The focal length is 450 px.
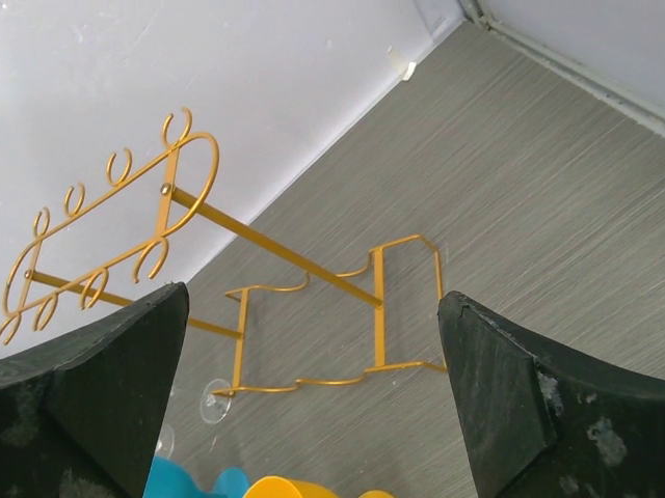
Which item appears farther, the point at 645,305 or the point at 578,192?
the point at 578,192

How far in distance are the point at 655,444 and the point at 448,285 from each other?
0.480 meters

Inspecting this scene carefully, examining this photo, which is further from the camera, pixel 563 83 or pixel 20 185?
pixel 20 185

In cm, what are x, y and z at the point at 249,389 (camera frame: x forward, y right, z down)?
(63.7, -11.9, 20.1)

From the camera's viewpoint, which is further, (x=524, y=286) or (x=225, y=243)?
(x=225, y=243)

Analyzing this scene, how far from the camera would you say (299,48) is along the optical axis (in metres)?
0.673

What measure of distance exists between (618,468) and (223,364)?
69.4cm

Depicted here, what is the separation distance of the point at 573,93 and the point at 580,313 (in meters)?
0.267

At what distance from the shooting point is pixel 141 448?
0.369ft

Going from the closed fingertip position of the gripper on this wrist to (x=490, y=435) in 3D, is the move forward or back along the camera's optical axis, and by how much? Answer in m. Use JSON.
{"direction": "back", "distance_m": 0.044}

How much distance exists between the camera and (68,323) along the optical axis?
86.3cm

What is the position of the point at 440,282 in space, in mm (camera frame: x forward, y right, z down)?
(531, 126, 40)

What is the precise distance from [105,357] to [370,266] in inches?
20.60

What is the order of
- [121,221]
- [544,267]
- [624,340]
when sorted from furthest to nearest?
[121,221]
[544,267]
[624,340]

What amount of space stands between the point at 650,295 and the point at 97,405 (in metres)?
0.454

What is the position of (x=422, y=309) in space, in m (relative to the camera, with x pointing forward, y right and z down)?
(0.533, 0.105, 0.072)

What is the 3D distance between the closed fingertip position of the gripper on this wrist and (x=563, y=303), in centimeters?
37.6

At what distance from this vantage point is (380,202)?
64.2 centimetres

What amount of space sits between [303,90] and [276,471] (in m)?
0.560

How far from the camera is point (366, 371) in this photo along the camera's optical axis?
1.623 ft

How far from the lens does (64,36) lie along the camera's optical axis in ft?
1.828

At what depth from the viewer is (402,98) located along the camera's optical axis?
70.5 cm

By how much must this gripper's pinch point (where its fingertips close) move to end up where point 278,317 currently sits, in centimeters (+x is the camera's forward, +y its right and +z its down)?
(52.4, -7.3, 8.7)

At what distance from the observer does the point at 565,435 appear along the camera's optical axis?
75 millimetres

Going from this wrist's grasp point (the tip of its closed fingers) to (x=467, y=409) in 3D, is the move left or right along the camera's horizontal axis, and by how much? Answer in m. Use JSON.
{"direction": "right", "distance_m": 0.044}

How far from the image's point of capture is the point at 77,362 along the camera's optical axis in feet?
0.272

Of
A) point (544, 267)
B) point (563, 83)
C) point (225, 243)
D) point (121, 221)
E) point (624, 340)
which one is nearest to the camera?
point (624, 340)
